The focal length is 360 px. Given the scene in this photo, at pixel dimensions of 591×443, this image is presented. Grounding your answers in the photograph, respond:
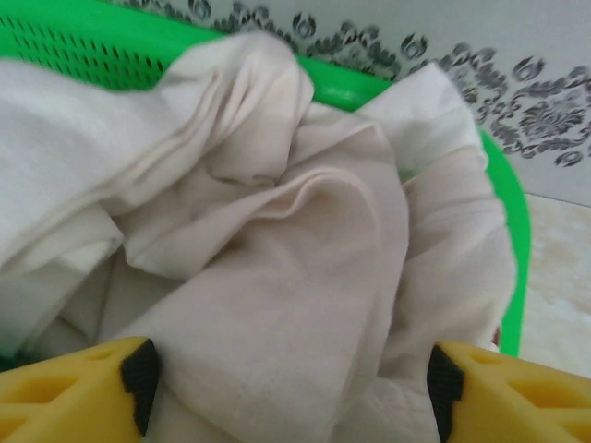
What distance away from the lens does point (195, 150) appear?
0.132m

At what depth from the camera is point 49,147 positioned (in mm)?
104

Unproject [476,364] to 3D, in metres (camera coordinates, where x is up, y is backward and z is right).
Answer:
(-0.030, -0.077, 0.040)

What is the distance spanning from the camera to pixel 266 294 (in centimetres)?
9.5

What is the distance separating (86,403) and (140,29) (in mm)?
194

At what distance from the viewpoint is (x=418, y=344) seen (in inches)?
4.67

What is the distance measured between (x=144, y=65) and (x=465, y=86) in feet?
0.601

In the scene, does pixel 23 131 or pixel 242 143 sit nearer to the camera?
pixel 23 131

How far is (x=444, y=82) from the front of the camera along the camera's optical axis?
0.150m

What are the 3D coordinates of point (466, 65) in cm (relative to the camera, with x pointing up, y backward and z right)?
(8.5, -19.1, 9.4)

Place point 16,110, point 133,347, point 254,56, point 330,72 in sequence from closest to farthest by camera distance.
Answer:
1. point 133,347
2. point 16,110
3. point 254,56
4. point 330,72

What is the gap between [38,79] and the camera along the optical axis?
0.112m

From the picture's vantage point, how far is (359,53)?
0.662ft

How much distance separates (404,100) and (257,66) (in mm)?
64

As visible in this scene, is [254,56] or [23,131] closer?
[23,131]

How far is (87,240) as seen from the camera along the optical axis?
0.349 feet
